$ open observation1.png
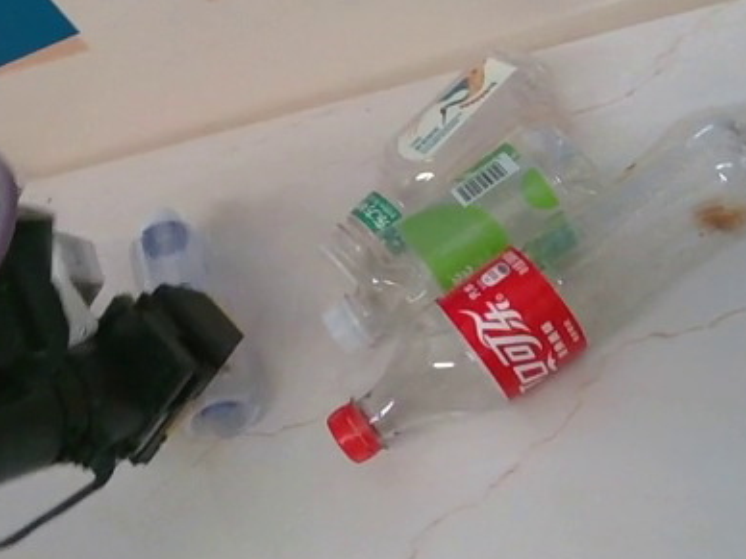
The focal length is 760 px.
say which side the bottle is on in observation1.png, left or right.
right
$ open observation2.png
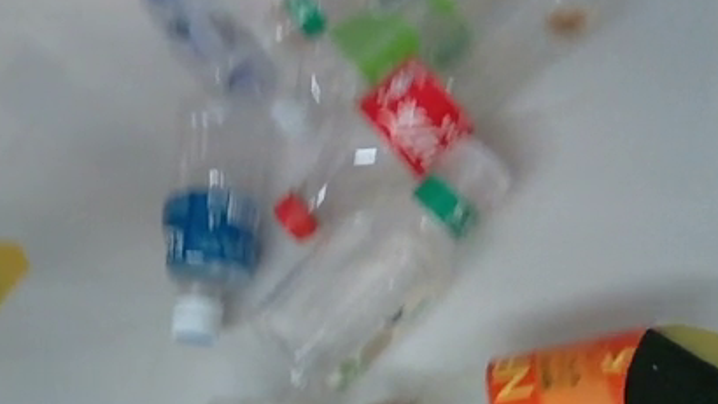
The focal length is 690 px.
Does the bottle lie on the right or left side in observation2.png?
left
